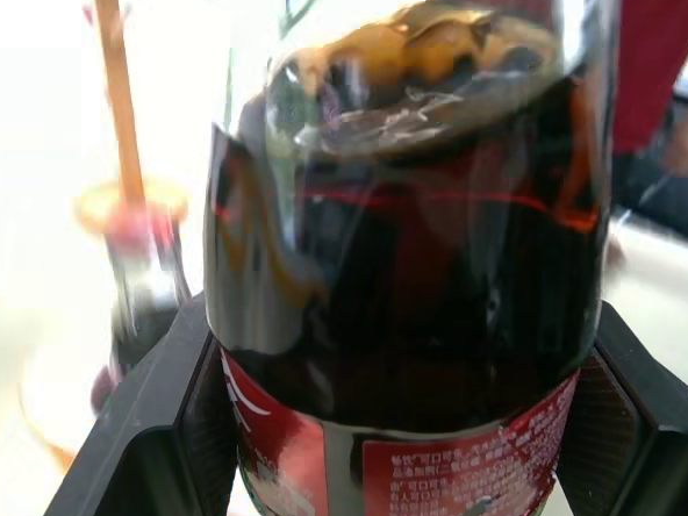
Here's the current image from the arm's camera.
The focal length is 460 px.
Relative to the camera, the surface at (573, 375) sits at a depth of 63 millimetres.
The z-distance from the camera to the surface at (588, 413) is 67 millimetres.
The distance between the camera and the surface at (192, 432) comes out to 60 millimetres.
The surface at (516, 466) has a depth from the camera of 61 millimetres.
